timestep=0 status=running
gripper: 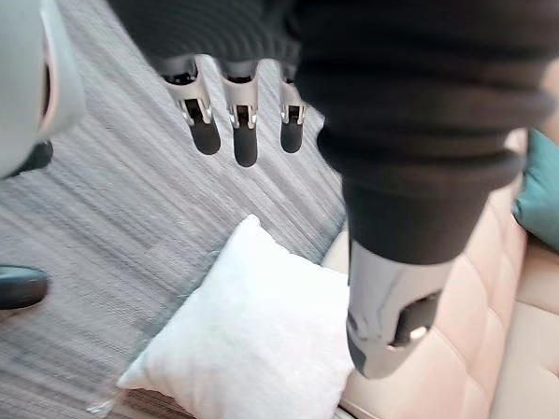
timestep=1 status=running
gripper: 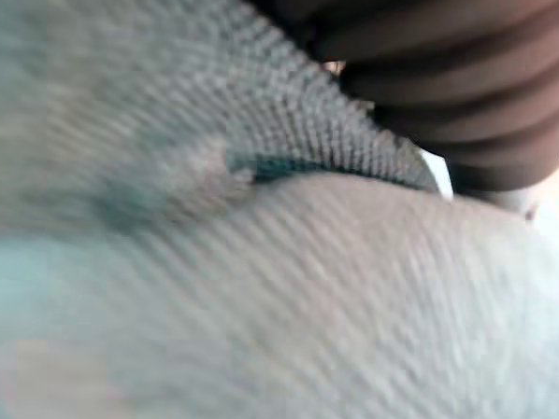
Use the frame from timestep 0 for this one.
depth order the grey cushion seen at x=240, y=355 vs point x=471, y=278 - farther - Point x=471, y=278.
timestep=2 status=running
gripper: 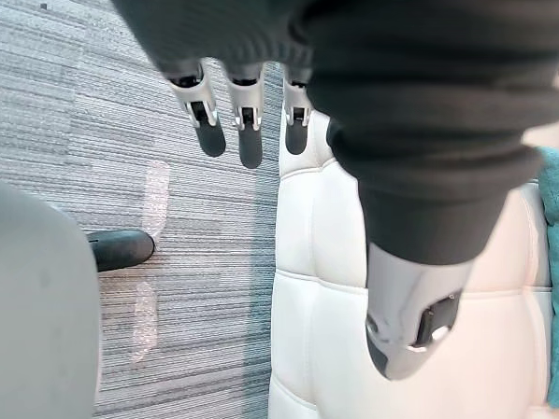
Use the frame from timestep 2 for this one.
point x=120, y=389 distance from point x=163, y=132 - 46.6 cm.
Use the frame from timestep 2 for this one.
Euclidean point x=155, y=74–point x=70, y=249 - 51.9 cm.
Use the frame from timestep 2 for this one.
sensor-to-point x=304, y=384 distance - 43.8 cm.
